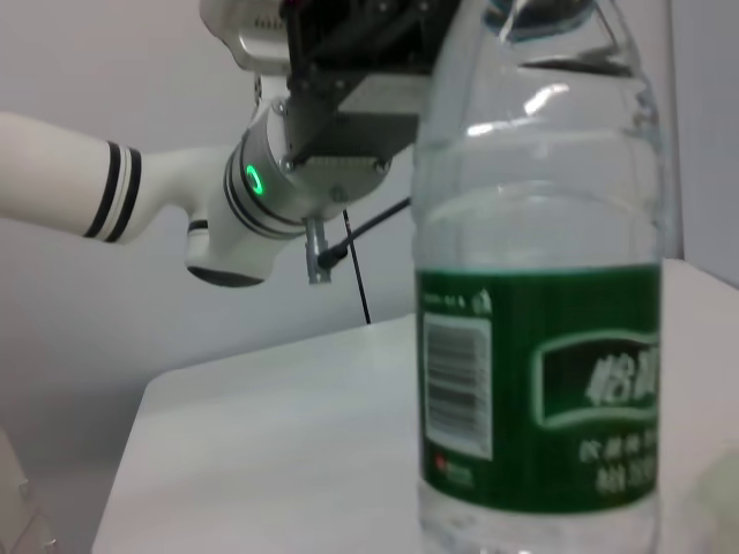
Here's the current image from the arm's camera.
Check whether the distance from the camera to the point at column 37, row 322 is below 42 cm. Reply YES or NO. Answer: NO.
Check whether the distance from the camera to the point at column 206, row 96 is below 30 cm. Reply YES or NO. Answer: NO.
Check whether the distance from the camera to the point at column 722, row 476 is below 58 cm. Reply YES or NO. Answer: YES.
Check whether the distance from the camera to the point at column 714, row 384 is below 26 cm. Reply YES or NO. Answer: NO.
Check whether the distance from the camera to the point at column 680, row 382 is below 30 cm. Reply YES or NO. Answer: NO.
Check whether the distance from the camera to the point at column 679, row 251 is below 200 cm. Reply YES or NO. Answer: YES.
